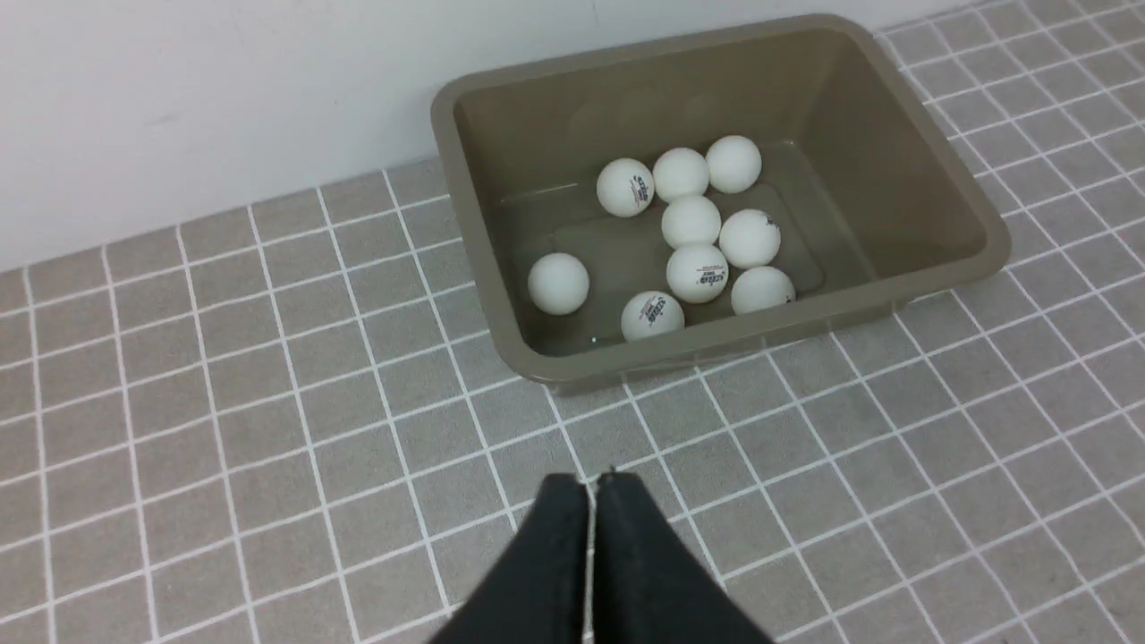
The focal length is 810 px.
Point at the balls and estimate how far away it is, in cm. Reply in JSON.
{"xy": [691, 221], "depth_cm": 53.9}
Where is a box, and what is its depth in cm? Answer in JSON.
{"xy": [930, 170], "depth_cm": 51.1}
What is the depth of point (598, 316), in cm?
53.1
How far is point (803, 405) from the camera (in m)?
0.51
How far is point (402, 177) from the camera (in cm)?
59.1
